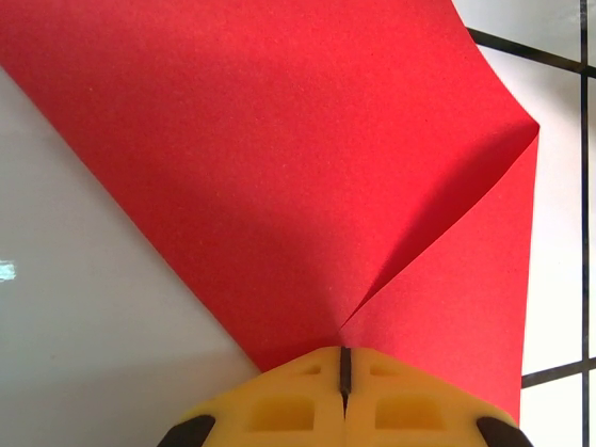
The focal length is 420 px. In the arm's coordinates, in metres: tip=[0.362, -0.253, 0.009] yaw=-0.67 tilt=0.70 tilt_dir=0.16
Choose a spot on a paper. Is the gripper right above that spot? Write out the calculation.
Paper: at (288, 149)
Where the gripper would land: (339, 366)
Offset right in the picture ≈ -0.013 m
Offset up in the picture ≈ 0.048 m
Picture right, in the arm's axes = (cos(yaw), sin(yaw)) = (cos(-0.67), sin(-0.67)) = (0.784, -0.621)
Picture up, in the arm's axes = (-sin(yaw), cos(yaw)) = (0.621, 0.784)
Move = offset right · picture right + offset up · picture up = -0.013 · (0.784, -0.621) + 0.048 · (0.621, 0.784) = (0.020, 0.046) m
Goal = tip + move = (0.362, -0.253) + (0.020, 0.046) = (0.382, -0.207) m
Distance to move = √(0.020² + 0.046²) = 0.050 m
Lined up (within 0.02 m)? 0.050 ≥ 0.02, so no
